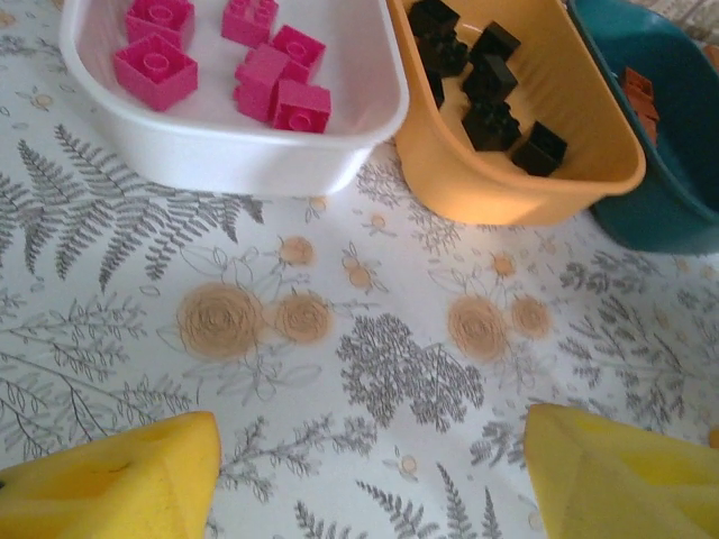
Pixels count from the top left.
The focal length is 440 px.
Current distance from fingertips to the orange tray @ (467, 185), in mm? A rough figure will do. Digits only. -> 186
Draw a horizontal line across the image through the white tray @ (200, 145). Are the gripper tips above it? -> no
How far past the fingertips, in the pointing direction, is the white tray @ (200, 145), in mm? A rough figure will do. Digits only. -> 132
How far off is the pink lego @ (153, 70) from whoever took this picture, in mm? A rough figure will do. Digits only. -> 242
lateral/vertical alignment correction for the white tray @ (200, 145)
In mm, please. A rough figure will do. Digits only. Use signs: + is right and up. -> (-76, 37)
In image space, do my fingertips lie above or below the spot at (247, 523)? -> above
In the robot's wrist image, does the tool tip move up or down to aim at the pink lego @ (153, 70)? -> up
